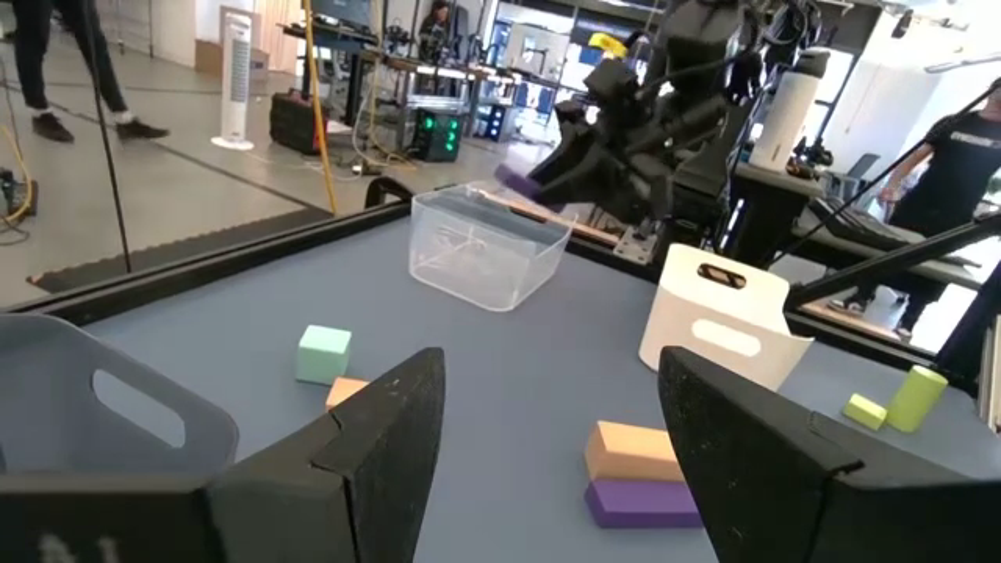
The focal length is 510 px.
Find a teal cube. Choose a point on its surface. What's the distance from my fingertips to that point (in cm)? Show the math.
Where the fingertips would meet: at (551, 375), depth ≈ 11.0 cm
Teal cube: at (321, 360), depth ≈ 34.3 cm
Forward = object depth - fingertip depth = 34.3 - 11.0 = 23.3 cm
Right of the fingertips ≈ -13.4 cm
Down from the fingertips ≈ 3.1 cm
Straight-line distance = √(forward² + right² + down²) = √(23.3² + (-13.4)² + 3.1²) = 27.1 cm
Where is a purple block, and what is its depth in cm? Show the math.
Location: (627, 502)
Edges: (643, 480), (643, 527)
Size in the image = 527 - 480 = 47 px
Real size ≈ 2.7 cm
Depth = focal length · real size / size in the image = 510 · 2.7 / 47 = 29.3 cm
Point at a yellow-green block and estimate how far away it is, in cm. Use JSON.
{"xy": [864, 412], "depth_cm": 48.0}
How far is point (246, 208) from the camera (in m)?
2.75
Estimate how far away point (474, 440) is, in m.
0.34
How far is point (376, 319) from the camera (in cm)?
44.4
